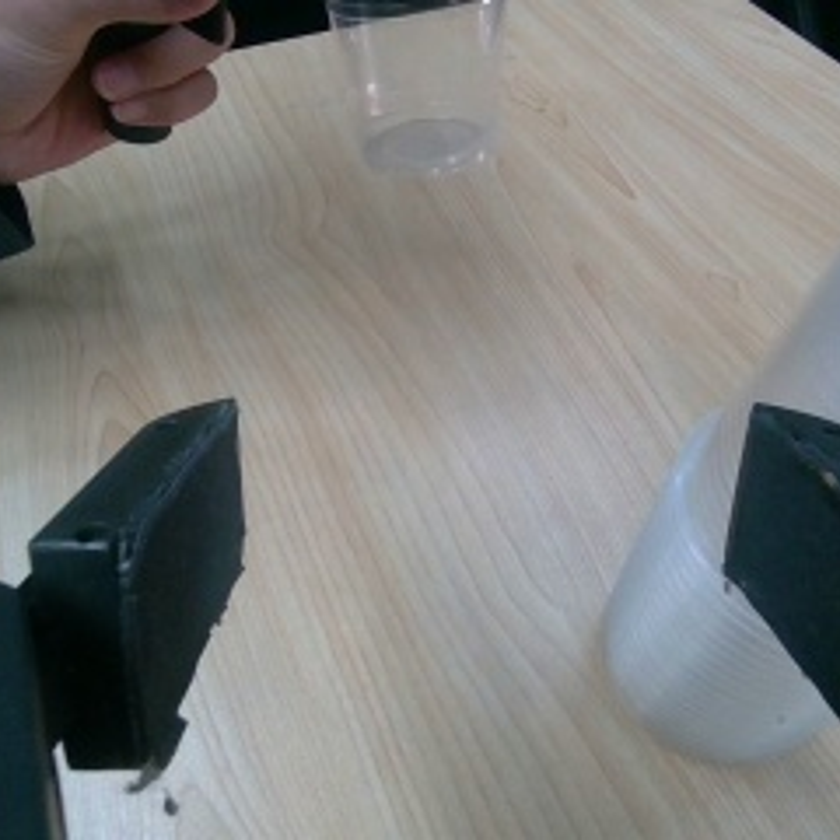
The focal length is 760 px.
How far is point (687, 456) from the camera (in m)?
0.192
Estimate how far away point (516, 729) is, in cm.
23.8
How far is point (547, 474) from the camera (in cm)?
29.6
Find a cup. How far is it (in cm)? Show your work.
Position in the image: (421, 43)
Edges: (355, 87), (498, 87)
Size in the image = 498 - 355 = 143 px
Real size: about 4.7 cm
Distance from the camera = focal length * real size / size in the image = 760 * 4.7 / 143 = 25.0 cm
